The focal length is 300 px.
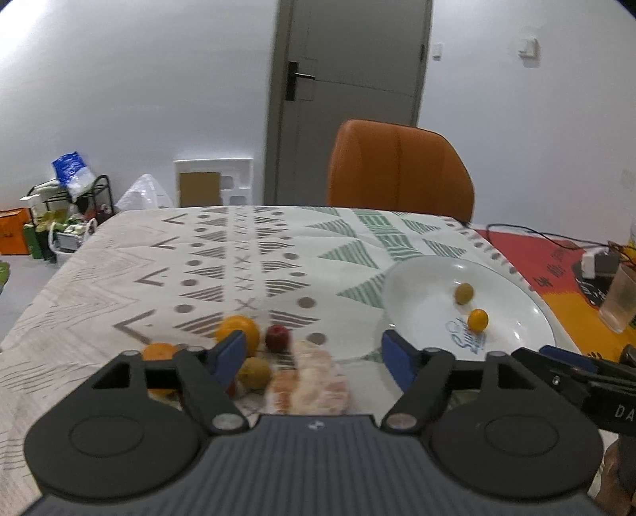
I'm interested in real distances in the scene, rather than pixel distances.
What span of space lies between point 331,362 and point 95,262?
33.8 centimetres

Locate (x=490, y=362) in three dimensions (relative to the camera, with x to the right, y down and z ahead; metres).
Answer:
(0.059, 0.033, 0.084)

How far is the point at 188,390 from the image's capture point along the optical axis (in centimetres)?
7.1

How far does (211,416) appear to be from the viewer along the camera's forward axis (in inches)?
2.36

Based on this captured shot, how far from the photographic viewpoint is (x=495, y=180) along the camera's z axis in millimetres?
1029

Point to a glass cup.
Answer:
(618, 302)

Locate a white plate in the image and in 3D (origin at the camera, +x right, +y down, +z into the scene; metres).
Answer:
(417,286), at (0.116, 0.024, 0.323)

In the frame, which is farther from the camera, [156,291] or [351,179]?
[351,179]

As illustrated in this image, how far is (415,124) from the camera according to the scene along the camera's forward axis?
1.59 m

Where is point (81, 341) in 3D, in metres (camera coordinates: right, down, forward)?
(-0.227, 0.074, 0.213)

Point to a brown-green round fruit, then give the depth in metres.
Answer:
[463,293], 0.315 metres

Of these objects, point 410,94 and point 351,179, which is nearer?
point 351,179

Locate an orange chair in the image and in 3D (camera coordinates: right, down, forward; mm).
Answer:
(398, 175), at (235, -257, 796)

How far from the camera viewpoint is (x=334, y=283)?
0.34 meters

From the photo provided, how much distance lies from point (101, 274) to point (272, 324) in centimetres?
23.9

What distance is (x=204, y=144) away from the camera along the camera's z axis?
1.48 m

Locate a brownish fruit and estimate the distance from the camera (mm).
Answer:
(254, 373), 208 mm

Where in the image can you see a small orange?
(477, 320)

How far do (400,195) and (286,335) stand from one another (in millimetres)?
680

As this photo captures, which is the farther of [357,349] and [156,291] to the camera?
[156,291]

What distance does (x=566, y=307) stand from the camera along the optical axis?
353 millimetres

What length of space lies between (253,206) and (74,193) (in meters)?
1.48

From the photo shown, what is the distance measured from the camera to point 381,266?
0.38 meters
